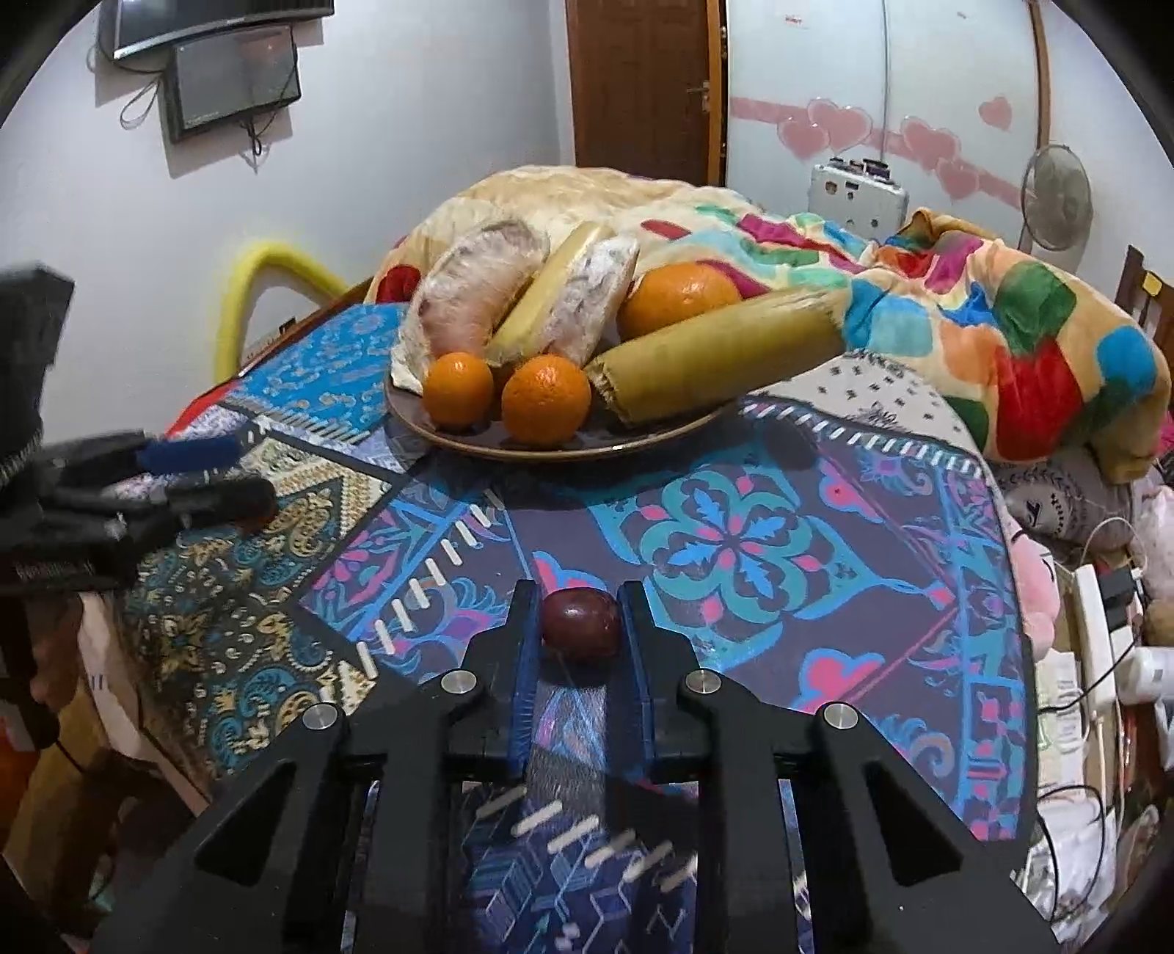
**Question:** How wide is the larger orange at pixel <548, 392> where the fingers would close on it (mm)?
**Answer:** 33

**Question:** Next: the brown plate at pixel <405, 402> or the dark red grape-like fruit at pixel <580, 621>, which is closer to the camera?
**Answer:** dark red grape-like fruit

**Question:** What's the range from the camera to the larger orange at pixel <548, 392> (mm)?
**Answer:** 163

